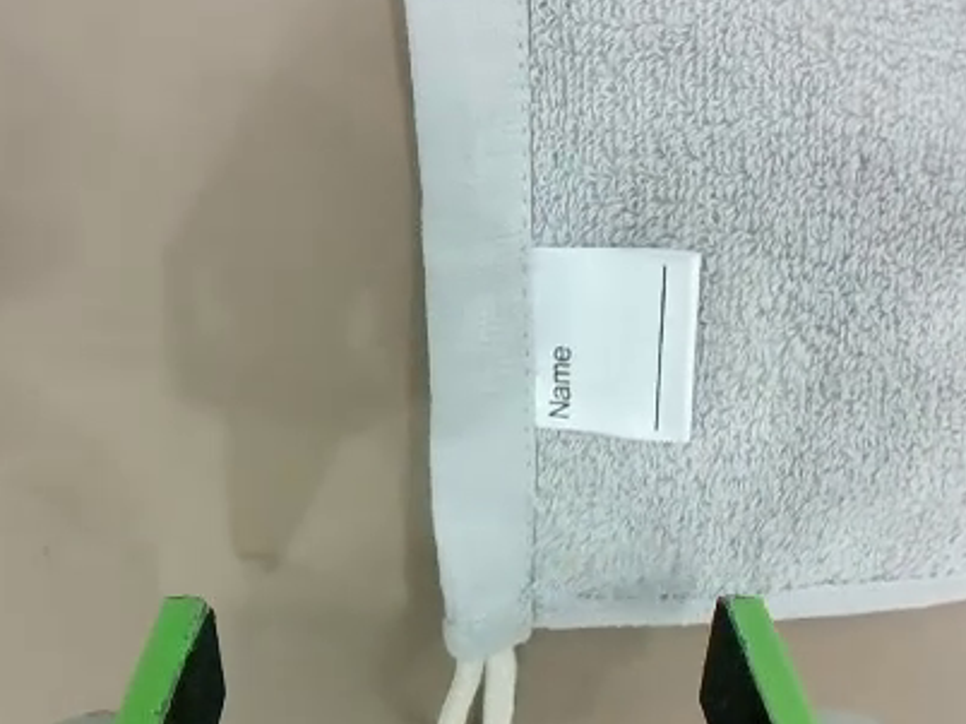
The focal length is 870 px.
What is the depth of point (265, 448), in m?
0.153
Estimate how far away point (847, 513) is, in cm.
15.3
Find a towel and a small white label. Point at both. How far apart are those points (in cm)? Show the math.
Towel: at (847, 56), depth ≈ 12.3 cm
Small white label: at (616, 311), depth ≈ 14.0 cm
Gap in the image plane ≈ 5.5 cm
Depth gap = 14.0 - 12.3 = 1.7 cm
Straight-line distance = sqrt(gap in the image plane^2 + depth gap^2) = sqrt(5.5^2 + 1.7^2) = 5.8 cm
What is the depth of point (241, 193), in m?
0.136
